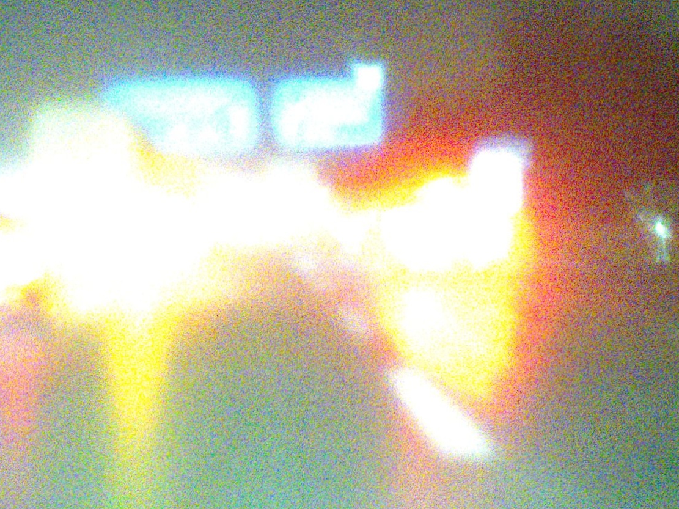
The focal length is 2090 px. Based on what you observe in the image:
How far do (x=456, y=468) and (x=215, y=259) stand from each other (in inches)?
1103

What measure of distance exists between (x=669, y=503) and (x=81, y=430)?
15.4 ft

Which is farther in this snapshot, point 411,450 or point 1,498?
point 411,450

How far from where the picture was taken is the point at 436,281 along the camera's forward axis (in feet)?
127

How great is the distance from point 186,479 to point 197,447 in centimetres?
154

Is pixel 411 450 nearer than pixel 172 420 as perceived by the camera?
Yes

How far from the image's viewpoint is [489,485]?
436 inches

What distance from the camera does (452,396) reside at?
16.0 metres

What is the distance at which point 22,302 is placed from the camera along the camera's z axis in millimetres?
21127

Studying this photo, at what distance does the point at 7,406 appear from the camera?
15119 mm

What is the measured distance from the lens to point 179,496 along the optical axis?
1089 centimetres

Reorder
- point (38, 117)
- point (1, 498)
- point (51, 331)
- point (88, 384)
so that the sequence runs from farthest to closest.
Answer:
point (38, 117)
point (51, 331)
point (88, 384)
point (1, 498)

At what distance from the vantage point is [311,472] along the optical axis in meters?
11.6

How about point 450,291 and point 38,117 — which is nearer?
point 450,291

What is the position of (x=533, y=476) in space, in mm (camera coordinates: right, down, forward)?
(1087, 1237, 11798)

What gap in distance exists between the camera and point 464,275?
3871 centimetres

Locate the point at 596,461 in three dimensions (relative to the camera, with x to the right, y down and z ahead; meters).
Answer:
(1.49, 1.19, 12.23)

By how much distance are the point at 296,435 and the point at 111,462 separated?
1.86 m

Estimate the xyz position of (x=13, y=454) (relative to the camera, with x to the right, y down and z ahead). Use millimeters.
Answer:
(-1972, 1202, 12609)

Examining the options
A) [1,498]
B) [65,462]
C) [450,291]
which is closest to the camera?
[1,498]

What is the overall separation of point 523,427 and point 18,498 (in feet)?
14.2

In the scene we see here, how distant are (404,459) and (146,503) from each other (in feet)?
8.27

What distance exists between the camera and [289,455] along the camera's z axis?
503 inches
